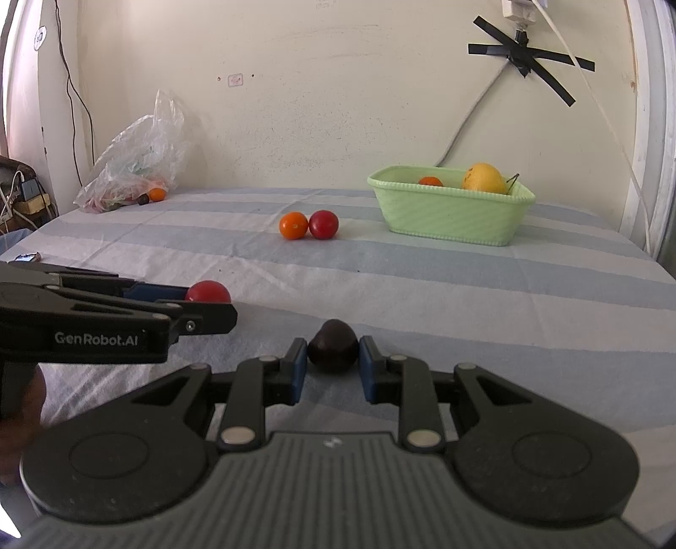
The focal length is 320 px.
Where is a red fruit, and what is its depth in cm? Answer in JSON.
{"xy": [325, 224], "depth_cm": 29.6}
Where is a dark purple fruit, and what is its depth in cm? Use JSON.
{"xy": [334, 347], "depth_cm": 13.8}
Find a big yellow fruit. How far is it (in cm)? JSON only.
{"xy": [484, 178], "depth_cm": 33.0}
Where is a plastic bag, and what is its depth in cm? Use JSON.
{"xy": [146, 157], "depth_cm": 52.1}
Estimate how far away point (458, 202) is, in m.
0.262
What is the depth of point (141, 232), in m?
0.369
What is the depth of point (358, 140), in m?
0.495
